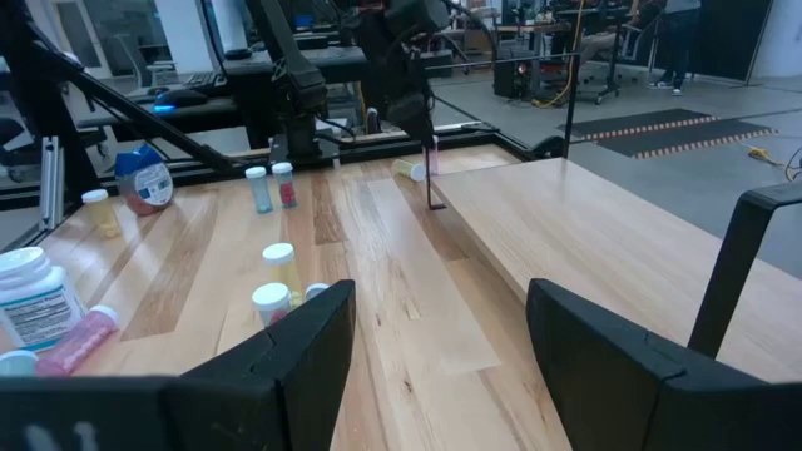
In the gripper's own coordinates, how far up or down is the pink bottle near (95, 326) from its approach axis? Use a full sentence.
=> In gripper coordinates, the vertical correction needed to align with the pink bottle near (95, 326) is 15.1cm down.
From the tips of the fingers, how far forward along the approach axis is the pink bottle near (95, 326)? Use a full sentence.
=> Measured along the approach axis, the fingertips are short of the pink bottle near (95, 326) by 20.4cm.
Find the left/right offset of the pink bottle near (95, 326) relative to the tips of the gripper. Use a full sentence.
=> The left/right displacement of the pink bottle near (95, 326) relative to the tool tip is 28.6cm to the left.
